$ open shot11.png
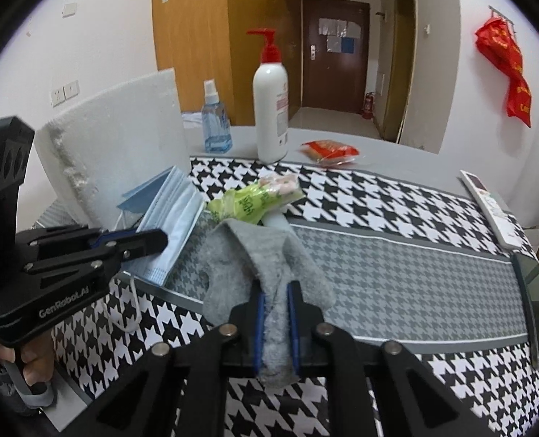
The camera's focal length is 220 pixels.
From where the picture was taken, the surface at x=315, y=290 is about 10.1 cm away.
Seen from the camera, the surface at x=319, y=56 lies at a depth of 273.9 cm.
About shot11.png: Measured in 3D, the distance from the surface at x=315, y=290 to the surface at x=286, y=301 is 1.4 cm.
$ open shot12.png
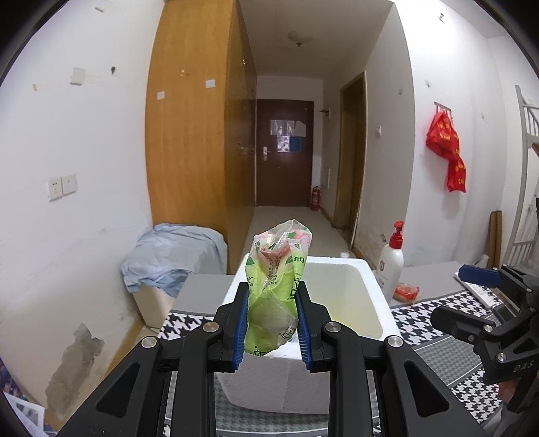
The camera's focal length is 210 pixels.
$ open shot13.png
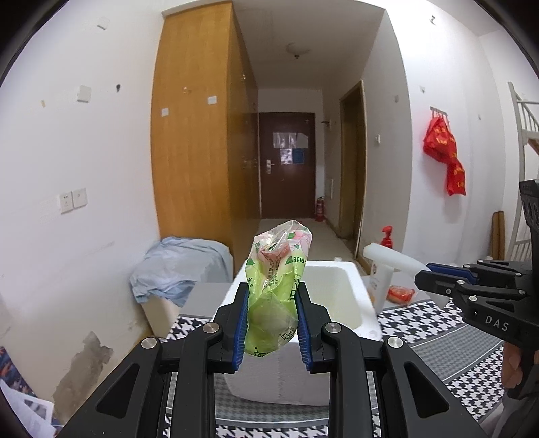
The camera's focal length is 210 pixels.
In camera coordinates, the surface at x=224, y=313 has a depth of 9.1 cm.
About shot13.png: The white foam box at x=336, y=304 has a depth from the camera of 30.9 cm.
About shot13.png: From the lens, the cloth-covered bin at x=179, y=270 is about 110.3 cm away.
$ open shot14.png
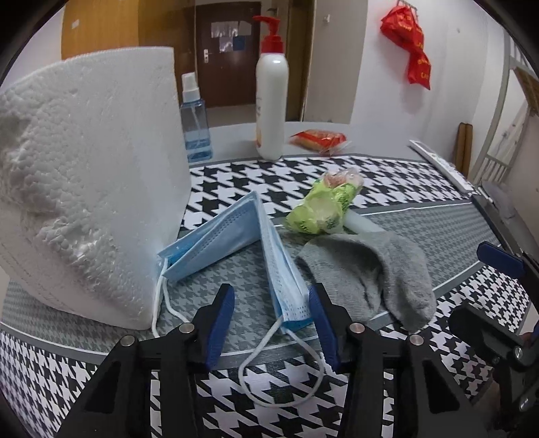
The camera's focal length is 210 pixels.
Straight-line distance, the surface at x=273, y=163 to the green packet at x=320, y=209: 14.1 cm.
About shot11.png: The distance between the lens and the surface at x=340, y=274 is 17.5 cm.
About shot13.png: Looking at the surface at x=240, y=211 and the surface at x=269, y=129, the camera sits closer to the surface at x=240, y=211.
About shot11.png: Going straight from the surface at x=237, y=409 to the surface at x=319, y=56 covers 385.2 cm.
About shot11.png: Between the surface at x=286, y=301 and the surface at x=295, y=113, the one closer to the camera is the surface at x=286, y=301.
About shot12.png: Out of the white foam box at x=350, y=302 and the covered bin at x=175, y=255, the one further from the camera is the covered bin.
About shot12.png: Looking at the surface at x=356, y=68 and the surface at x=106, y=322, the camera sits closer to the surface at x=106, y=322.
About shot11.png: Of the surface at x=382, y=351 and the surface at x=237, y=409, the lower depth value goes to the surface at x=382, y=351.
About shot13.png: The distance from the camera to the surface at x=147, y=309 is 106.3 cm.
